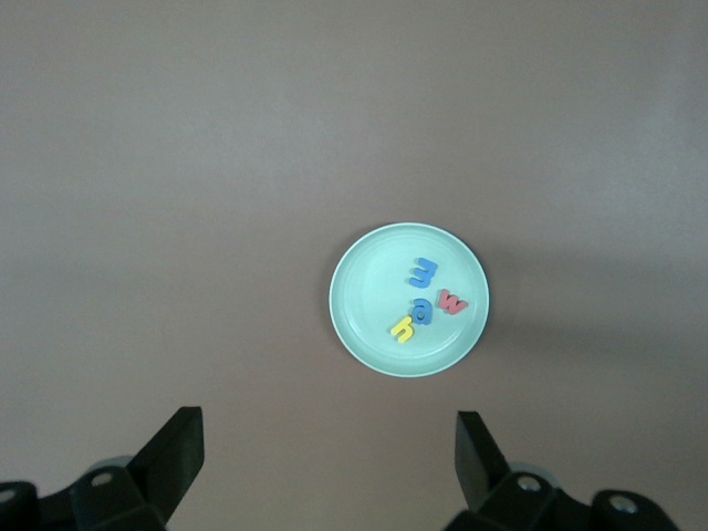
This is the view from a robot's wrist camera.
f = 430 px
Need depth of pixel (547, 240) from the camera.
roughly 53.6 centimeters

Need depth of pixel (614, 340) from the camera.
roughly 55.0 centimeters

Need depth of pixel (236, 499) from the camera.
roughly 63.6 centimeters

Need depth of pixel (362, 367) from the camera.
roughly 58.5 centimeters

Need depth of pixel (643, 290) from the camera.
roughly 53.6 centimeters

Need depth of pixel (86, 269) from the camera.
roughly 59.4 centimeters

